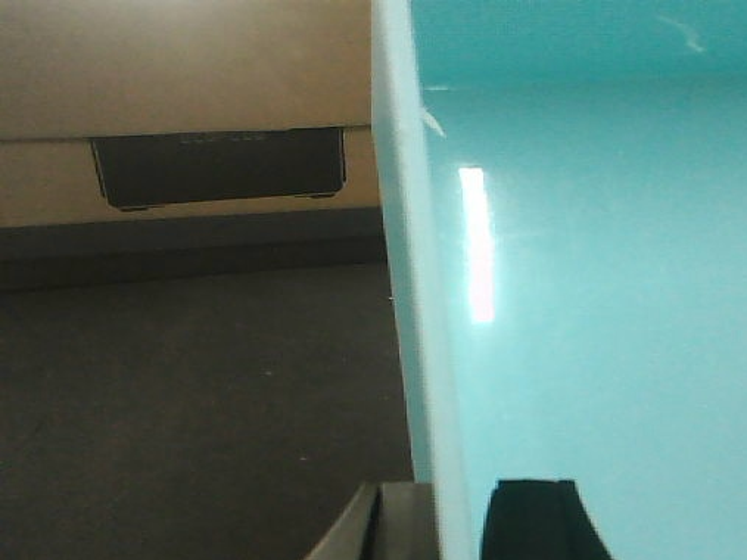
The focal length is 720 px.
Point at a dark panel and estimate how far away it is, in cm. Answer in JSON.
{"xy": [221, 164], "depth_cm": 75.3}
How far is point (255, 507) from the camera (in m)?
0.606
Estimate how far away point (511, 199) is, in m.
0.216
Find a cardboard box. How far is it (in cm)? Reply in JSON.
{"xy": [177, 67], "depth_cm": 69.5}
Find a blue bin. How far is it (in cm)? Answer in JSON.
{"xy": [665, 367], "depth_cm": 20.5}
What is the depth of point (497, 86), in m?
0.231
